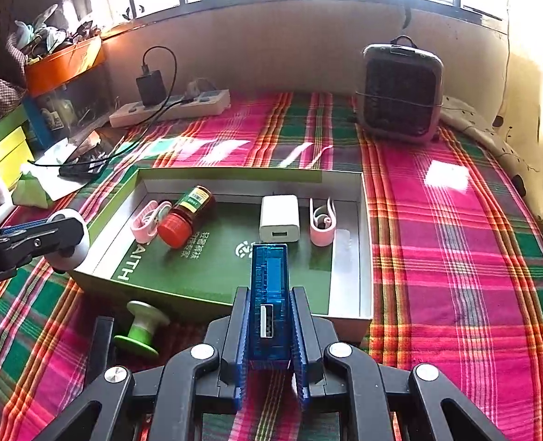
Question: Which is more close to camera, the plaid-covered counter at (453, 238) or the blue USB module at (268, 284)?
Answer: That's the blue USB module.

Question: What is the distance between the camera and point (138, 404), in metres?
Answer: The depth is 0.060 metres.

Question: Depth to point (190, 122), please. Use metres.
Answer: Close to 0.454 metres.

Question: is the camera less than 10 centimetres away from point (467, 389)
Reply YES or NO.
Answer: NO

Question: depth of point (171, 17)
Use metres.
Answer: Somewhere near 0.476 metres.

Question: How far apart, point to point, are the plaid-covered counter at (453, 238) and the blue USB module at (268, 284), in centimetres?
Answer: Roughly 20.8 centimetres in a straight line.

